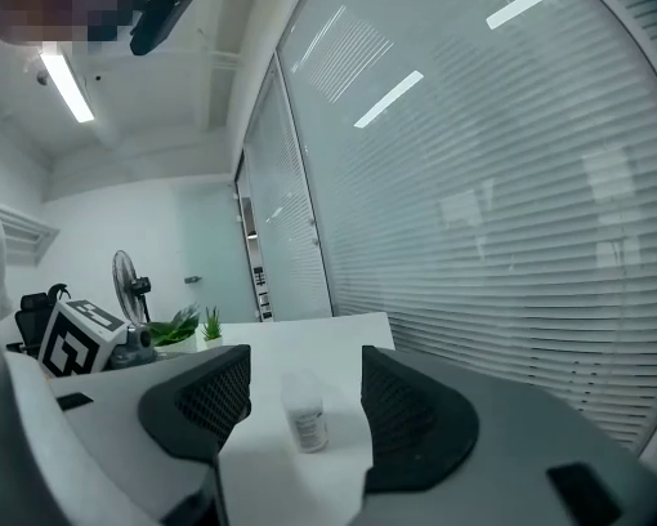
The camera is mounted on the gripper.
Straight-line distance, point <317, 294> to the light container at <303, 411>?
80 centimeters
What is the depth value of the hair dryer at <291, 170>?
no hair dryer in view
